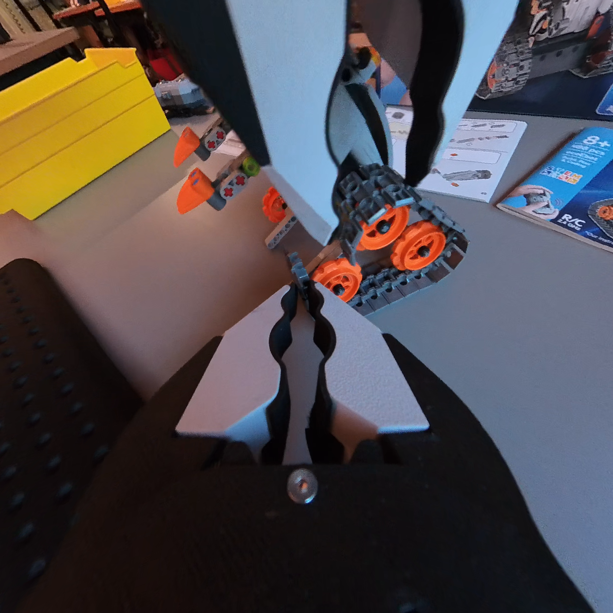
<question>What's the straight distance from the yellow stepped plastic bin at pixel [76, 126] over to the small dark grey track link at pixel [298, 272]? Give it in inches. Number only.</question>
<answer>18.0</answer>
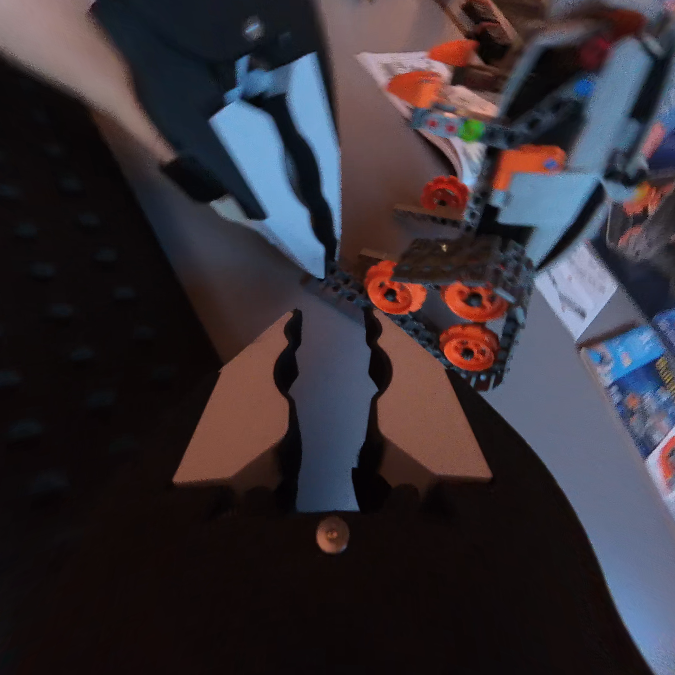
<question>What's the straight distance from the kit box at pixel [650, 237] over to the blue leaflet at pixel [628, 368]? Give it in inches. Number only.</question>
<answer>5.7</answer>
